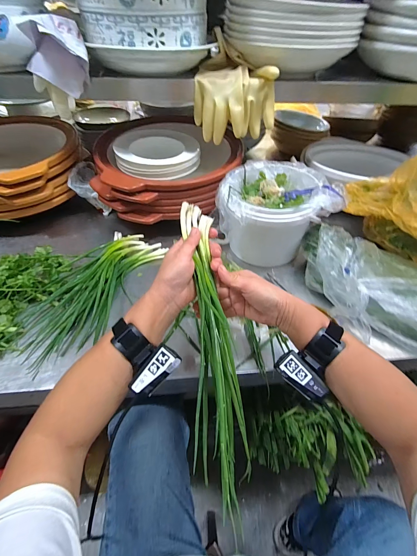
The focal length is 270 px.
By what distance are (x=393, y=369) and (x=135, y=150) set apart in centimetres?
67.7

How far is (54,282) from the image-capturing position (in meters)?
0.54

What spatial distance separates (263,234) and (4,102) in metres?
1.08

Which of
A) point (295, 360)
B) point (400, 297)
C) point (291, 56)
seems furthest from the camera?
point (291, 56)

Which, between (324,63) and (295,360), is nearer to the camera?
(295,360)

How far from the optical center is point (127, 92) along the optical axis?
3.760 feet

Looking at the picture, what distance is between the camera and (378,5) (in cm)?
54.3

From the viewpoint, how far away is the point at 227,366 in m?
0.34

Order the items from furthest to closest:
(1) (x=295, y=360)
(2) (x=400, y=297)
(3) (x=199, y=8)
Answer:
1. (3) (x=199, y=8)
2. (2) (x=400, y=297)
3. (1) (x=295, y=360)

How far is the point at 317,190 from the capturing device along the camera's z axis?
1.810 ft

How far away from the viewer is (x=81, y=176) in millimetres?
721

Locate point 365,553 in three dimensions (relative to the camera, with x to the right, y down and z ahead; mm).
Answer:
(304, 532, 518)

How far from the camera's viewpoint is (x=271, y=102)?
0.59 metres

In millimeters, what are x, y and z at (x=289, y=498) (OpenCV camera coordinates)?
(298, 809, 984)

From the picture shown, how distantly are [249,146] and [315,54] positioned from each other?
1.314 ft

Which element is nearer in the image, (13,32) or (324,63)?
(13,32)

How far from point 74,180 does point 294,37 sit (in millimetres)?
613

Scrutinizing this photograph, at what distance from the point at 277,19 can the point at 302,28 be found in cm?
6.0

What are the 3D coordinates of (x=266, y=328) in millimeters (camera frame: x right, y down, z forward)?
(111, 97, 511)

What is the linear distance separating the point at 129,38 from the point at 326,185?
0.47 m

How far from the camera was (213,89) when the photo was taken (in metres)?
0.56

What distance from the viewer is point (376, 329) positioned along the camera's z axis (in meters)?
0.47

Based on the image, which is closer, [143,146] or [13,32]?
[13,32]
